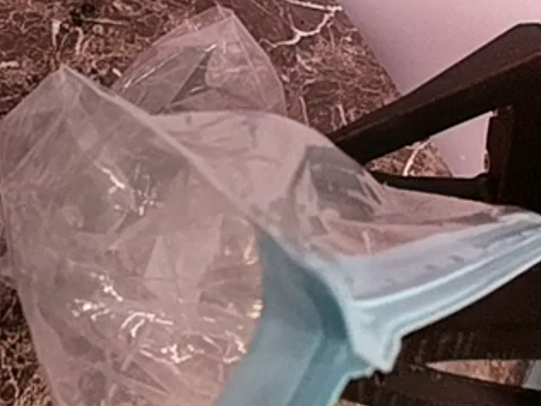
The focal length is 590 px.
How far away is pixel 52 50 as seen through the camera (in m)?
0.326

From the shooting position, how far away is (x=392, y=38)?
2.269 ft

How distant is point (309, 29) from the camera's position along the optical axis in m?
0.552

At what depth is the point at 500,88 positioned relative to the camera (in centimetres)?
14.5

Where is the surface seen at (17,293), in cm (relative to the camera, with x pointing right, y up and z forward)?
(-10.9, -4.0, 23.7)

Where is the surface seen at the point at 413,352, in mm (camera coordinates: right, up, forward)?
(27, -27, 103)

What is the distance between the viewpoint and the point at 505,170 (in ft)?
0.525

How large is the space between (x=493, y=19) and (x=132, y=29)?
0.428 m

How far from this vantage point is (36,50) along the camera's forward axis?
318mm

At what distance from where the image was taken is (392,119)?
5.98 inches

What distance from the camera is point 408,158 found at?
22.30 inches

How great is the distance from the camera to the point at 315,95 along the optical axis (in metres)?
0.502

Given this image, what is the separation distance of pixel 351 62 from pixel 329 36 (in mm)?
34

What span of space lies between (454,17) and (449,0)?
0.020 m

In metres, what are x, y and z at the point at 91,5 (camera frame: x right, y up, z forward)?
(-0.116, 0.134, 0.368)

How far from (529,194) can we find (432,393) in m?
0.076
